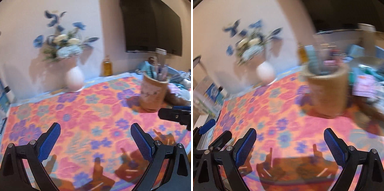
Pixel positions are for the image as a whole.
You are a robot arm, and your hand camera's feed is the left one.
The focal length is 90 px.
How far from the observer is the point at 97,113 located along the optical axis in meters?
0.305

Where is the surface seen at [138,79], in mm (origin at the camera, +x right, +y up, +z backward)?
(239, 90, -462)

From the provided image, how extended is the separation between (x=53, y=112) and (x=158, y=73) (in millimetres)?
409

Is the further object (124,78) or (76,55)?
(124,78)

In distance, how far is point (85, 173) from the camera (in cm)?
14.6

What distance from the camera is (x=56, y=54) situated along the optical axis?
12.62 inches

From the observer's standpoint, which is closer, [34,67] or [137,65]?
[34,67]

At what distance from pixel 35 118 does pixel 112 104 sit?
31.9cm

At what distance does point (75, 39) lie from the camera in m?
0.323

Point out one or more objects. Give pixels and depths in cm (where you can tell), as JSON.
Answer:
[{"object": "amber bottle", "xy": [107, 65], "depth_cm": 52.2}, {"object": "floral tablecloth", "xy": [89, 111], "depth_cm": 31.3}, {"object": "white vase", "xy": [74, 80], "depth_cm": 39.0}, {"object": "tan holder", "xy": [153, 94], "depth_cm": 23.5}, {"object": "dark television", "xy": [153, 26]}]

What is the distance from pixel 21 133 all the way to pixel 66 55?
1.179 feet

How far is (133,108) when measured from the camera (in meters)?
0.301

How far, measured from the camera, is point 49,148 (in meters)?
0.073

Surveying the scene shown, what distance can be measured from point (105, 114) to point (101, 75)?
0.333m

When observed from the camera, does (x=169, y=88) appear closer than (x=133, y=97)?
Yes

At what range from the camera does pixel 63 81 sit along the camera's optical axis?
19.78 inches

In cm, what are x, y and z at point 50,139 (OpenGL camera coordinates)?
(-4.8, -4.7, -7.9)

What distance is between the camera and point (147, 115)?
26.1 cm
